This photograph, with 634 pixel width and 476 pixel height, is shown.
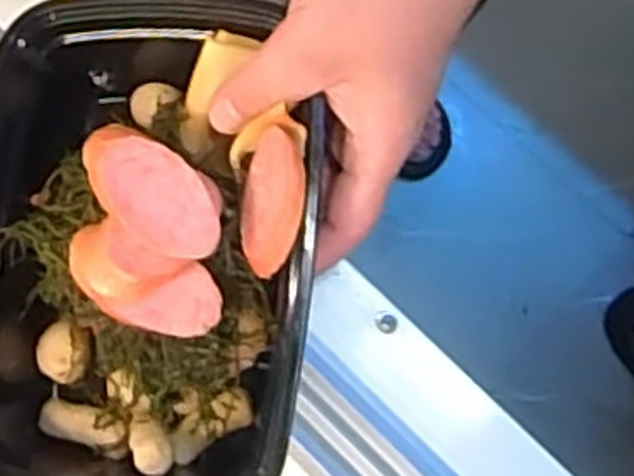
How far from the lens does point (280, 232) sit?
383 millimetres

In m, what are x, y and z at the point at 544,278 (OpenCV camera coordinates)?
(0.342, 0.060, 1.518)

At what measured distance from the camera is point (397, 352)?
48.0 centimetres

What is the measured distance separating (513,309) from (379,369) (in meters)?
1.05

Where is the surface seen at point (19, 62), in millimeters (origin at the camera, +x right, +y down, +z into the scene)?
(-126, -74, 398)

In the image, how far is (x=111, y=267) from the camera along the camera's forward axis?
0.38 meters

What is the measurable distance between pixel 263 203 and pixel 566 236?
4.005 feet

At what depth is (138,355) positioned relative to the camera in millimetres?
399

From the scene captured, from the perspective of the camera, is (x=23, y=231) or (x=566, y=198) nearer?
(x=23, y=231)

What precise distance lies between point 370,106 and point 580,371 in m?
1.16

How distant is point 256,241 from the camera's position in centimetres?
39.5

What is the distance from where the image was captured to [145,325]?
1.266ft

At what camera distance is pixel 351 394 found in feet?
1.56

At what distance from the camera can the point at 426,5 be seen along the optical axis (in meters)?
0.37

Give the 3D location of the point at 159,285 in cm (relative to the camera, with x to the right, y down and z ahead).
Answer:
(-6.3, 1.9, 38.6)

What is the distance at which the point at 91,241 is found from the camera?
38.3 centimetres

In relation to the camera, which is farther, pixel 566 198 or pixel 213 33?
pixel 566 198

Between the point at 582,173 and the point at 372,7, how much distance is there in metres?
1.26

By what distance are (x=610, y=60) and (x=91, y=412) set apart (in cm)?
138.2

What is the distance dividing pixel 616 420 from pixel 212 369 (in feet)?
3.73
